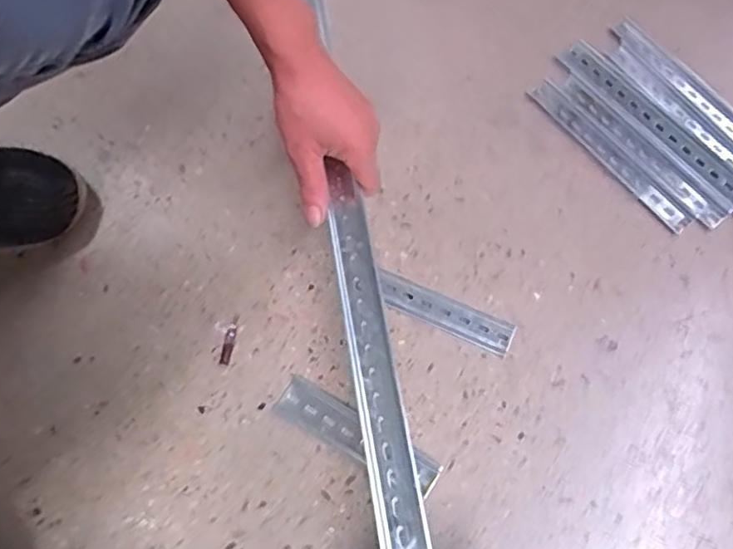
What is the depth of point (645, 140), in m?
0.676
